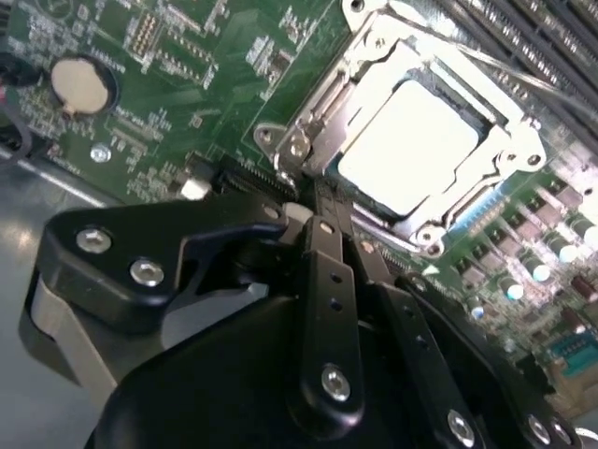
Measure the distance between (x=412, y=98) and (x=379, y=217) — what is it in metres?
0.052

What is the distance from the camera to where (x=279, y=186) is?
159mm

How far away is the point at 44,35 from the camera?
130 millimetres

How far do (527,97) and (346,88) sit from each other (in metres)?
0.069

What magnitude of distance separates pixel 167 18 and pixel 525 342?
23.5 centimetres

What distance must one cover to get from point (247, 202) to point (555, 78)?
12.0cm

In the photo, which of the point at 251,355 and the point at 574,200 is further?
the point at 574,200

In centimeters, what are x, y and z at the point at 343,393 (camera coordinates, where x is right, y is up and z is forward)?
(0.8, -2.8, 6.2)

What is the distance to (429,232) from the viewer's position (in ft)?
0.532

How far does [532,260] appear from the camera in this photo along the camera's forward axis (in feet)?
0.569

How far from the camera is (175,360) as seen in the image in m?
0.061

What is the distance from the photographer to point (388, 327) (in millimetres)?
87

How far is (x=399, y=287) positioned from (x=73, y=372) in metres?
0.088

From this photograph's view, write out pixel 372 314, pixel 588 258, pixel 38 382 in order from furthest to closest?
pixel 38 382 → pixel 588 258 → pixel 372 314

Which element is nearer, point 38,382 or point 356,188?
point 356,188

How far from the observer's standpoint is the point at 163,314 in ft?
0.231

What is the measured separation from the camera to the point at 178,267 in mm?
76

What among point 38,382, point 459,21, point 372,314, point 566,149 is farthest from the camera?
point 38,382

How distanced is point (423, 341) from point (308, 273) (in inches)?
1.20

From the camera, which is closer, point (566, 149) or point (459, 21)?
point (459, 21)

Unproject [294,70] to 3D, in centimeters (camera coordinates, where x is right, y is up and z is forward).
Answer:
(-0.1, 5.5, 13.5)

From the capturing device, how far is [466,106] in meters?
0.137

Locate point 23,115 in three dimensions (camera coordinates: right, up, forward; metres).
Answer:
(-0.108, 0.043, 0.145)
